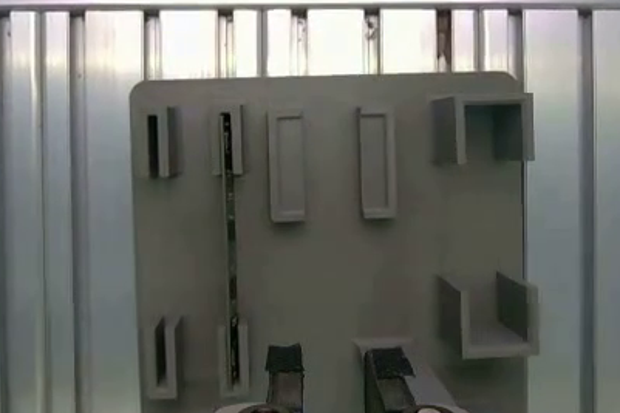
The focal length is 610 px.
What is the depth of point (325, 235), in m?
0.324
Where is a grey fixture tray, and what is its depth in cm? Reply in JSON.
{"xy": [379, 183], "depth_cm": 31.7}
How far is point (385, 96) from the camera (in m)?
0.325
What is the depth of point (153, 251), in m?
0.321
